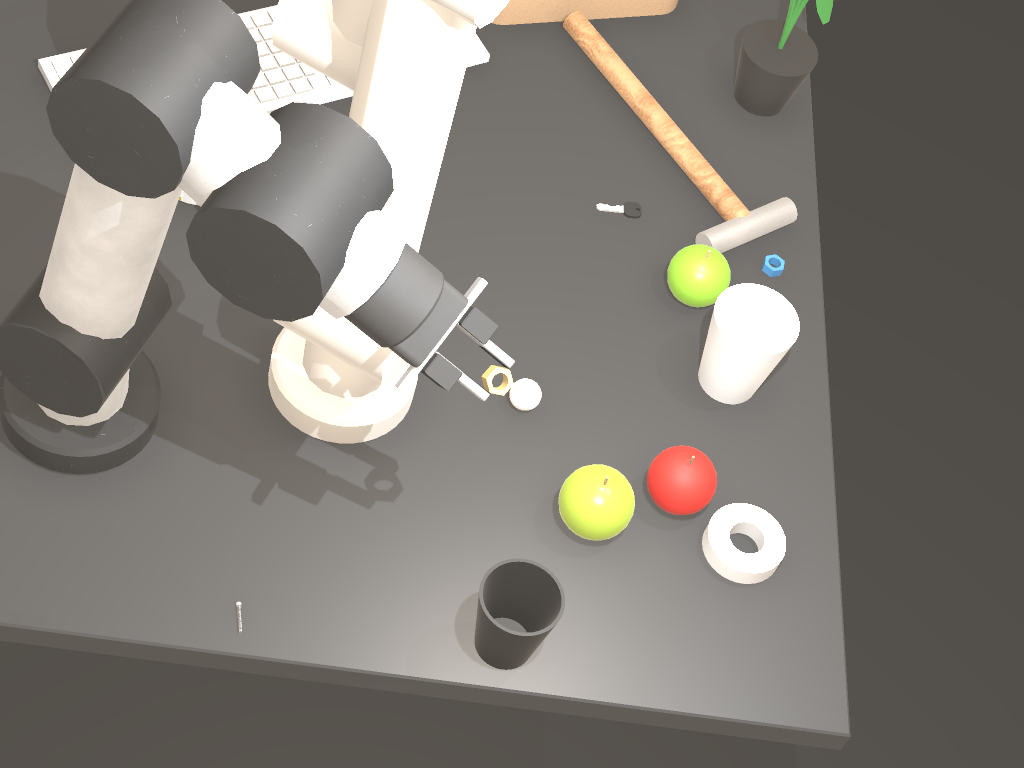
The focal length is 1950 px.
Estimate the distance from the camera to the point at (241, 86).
1.34 meters
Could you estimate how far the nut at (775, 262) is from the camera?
1.93 meters
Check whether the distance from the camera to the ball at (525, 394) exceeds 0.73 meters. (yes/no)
Yes
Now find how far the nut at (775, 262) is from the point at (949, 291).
1.41 meters
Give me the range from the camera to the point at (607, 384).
1.81 meters
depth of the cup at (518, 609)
1.63 meters
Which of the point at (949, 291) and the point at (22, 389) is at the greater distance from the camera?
The point at (949, 291)
